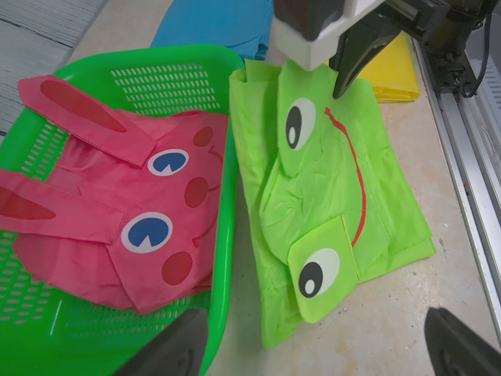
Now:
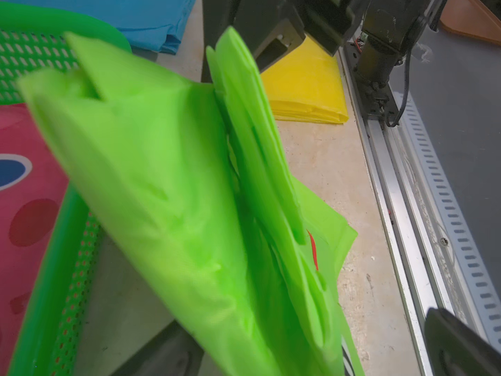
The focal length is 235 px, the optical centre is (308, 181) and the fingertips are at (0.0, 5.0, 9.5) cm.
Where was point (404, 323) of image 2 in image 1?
[478, 283]
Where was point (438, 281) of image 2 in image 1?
out of view
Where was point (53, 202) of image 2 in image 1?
[203, 178]
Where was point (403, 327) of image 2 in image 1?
[476, 287]
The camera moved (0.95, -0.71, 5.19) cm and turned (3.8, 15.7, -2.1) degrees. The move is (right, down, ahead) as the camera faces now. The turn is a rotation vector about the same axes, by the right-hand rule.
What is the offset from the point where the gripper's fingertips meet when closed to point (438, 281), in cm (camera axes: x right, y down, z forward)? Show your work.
In image 1: out of view, so can't triangulate
Estimated depth ≈ 27.6 cm
Right of the camera ≈ 15.2 cm
Down from the camera ≈ 10.9 cm
From the fingertips = (right, down, depth) - fingertips = (15.2, 10.9, 27.6) - (0.0, 5.0, 9.5) = (15.2, 5.9, 18.1) cm
Is that point where the fingertips would close? no
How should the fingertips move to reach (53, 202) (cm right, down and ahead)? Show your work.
In image 1: (203, 178)
Lens distortion: small
Corrected for the turn = (203, 178) rotated by (-3.8, -15.7, 2.1) degrees = (112, 189)
Disparity in x = 112 - 53 = 59 px
Pixels from centre = 112 - 308 = -196 px
Depth = (focal length * move right - pixels from centre * move ahead) / disparity = (235 * 0.95 - (-196) * 5.19) / 59 = (223.25 - (-1017.24)) / 59 = 1240.49 / 59 = 21.0 cm
Right of the camera ≈ -22.9 cm
Down from the camera ≈ 1.6 cm
From the fingertips = (right, down, depth) - fingertips = (-22.9, 1.6, 21.0) - (0.0, 5.0, 9.5) = (-22.9, -3.4, 11.5) cm
Is that point where the fingertips would close? no
